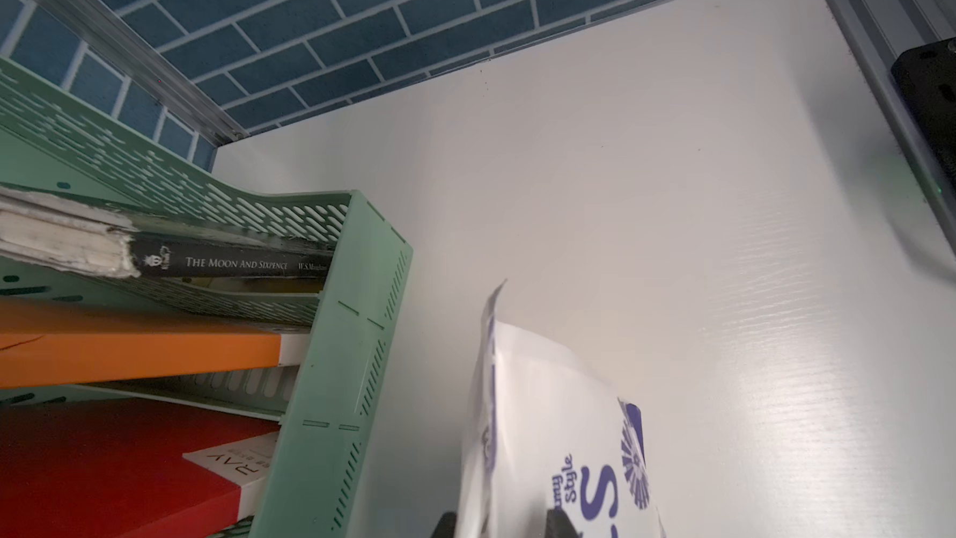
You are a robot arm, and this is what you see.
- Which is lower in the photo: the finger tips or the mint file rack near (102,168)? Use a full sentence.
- The finger tips are lower in the photo.
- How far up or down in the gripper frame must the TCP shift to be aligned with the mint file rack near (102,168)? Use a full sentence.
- For the arm to point straight at the mint file rack near (102,168), its up/down shift in the end effector's frame is 2 in up.
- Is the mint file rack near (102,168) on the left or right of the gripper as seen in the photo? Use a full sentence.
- Relative to my fingers, the mint file rack near (102,168) is on my left.
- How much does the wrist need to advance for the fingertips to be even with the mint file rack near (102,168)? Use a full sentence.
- The forward offset of the mint file rack near (102,168) from the gripper's fingertips along the approach axis is 9 in.
